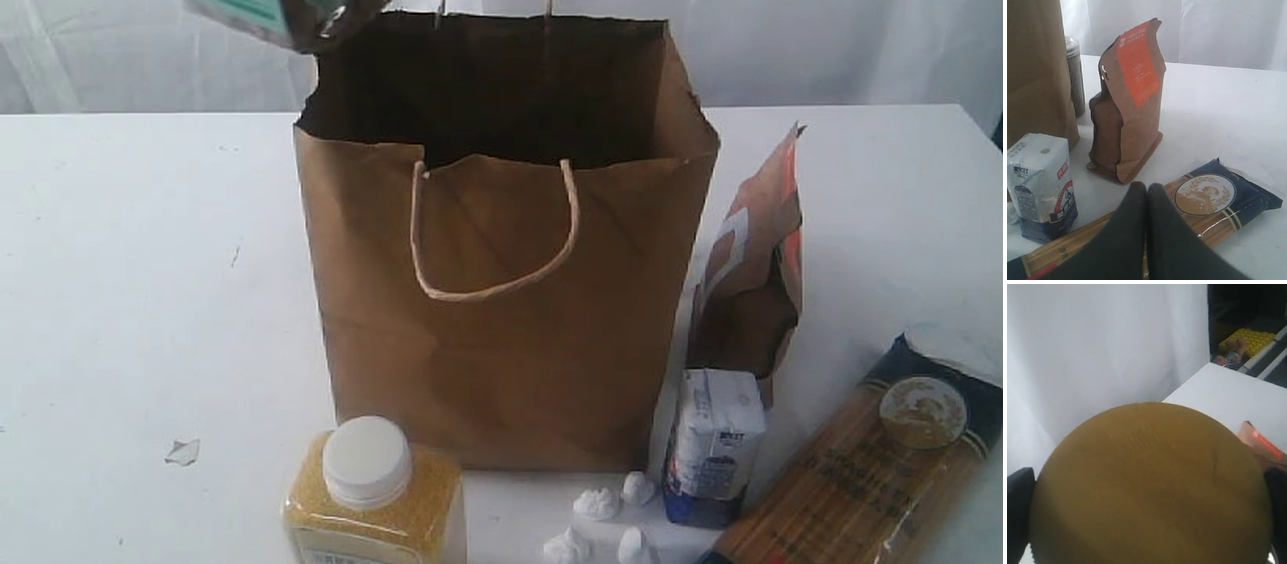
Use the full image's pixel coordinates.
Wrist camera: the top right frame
Tell me how long the small white-blue carton at (1039, 186) is, end to end. Give it in mm. Return JSON.
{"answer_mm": 105}
Now determine: the small white-blue carton at (1039, 186) or the brown-orange pouch at (1128, 99), which is farther from the camera? Return JSON.
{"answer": "brown-orange pouch"}
The silver can at (1075, 76) and the brown paper bag at (1008, 87): which of them is farther from the lens? Return JSON.
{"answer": "silver can"}
